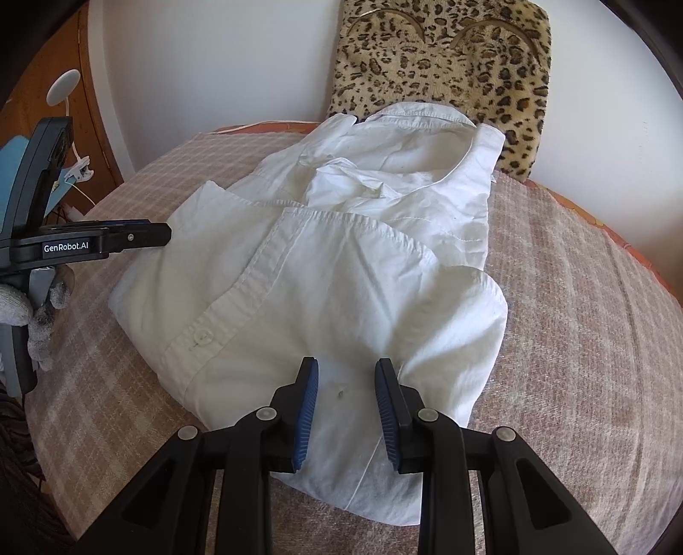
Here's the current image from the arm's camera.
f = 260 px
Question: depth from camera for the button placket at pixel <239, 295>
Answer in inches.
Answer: Somewhere near 5.4 inches.

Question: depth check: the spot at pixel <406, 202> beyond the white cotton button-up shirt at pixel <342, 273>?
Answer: Yes

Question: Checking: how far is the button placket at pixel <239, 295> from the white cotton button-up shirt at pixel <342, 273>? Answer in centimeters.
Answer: My estimate is 5.7 centimeters.

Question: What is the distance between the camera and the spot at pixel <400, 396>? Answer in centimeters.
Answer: Approximately 8.7 centimeters.

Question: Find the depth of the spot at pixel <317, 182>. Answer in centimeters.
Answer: 18.3 centimeters.

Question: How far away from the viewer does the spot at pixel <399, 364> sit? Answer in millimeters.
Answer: Maybe 109 millimeters.

